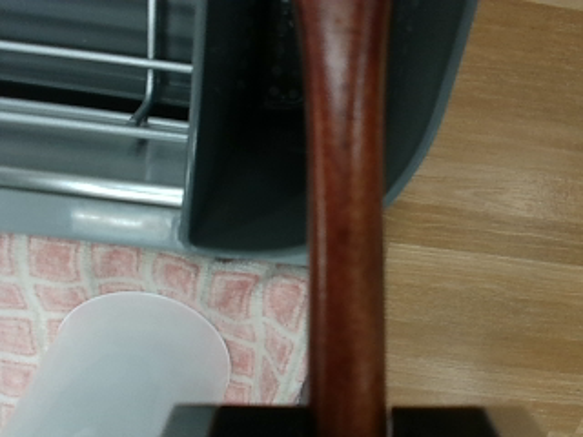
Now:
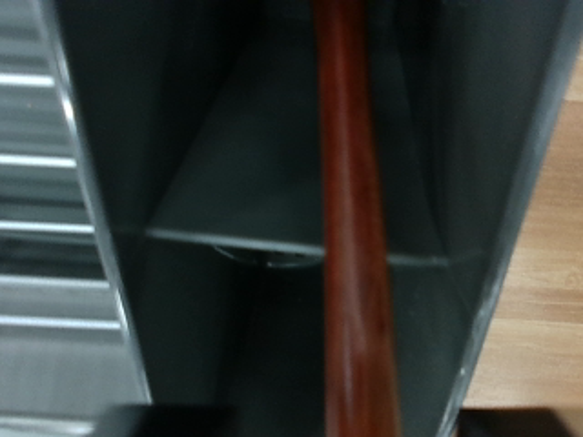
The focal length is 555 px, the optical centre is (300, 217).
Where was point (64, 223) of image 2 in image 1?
[59, 52]
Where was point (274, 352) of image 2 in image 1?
[271, 153]
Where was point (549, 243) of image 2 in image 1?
[513, 160]
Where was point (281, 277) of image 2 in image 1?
[273, 118]
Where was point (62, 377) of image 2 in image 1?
[50, 155]
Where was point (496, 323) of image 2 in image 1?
[462, 258]
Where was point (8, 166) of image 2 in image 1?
out of view
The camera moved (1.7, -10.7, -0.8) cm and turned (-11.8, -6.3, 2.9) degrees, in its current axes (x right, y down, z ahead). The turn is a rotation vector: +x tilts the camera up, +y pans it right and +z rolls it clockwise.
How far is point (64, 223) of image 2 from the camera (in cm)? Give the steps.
Same point in image 1: (59, 52)
Lens distortion: small
Without the rotation = (59, 52) rotated by (11.8, 6.3, -2.9) degrees = (101, -60)
Parallax in y = -60 − 223 = -283 px
Pixels from centre = -60 − 217 = -277 px
Depth = (focal length × move down − pixels from centre × move ahead) ÷ parallax = (555 × (-10.7) − (-277) × (-0.8)) ÷ (-283) = (-5938.5 − 221.6) ÷ (-283) = -6160.1 ÷ (-283) = 21.8 cm
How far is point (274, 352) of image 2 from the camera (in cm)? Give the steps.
Same point in image 1: (271, 153)
Lens distortion: small
Without the rotation = (271, 153) rotated by (11.8, 6.3, -2.9) degrees = (326, 33)
Parallax in y = 33 − 352 = -319 px
Pixels from centre = 33 − 217 = -184 px
Depth = (focal length × move down − pixels from centre × move ahead) ÷ parallax = (555 × (-10.7) − (-184) × (-0.8)) ÷ (-319) = (-5938.5 − 147.2) ÷ (-319) = -6085.7 ÷ (-319) = 19.1 cm
